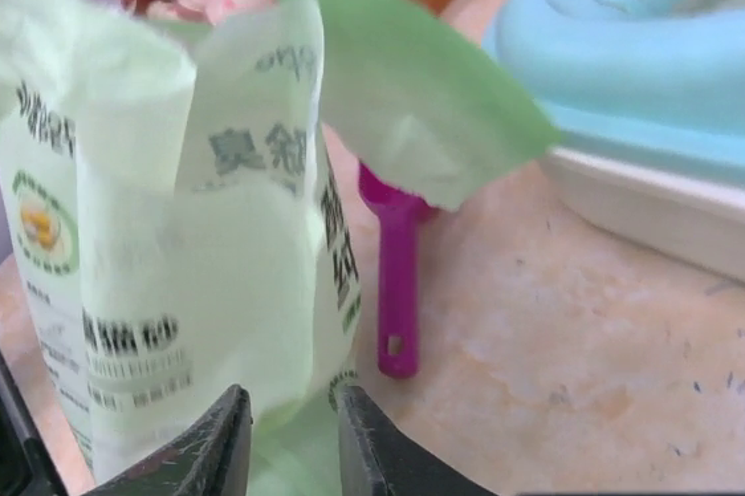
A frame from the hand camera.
If the photo were mistakenly rotated 180 degrees and then flipped left-to-right, which side of centre would the bag at pixel (145, 120) be on, left or right?
Left
From the camera's view, to which side is the gripper displaced from the purple plastic scoop at pixel (403, 211), right or left?
Left
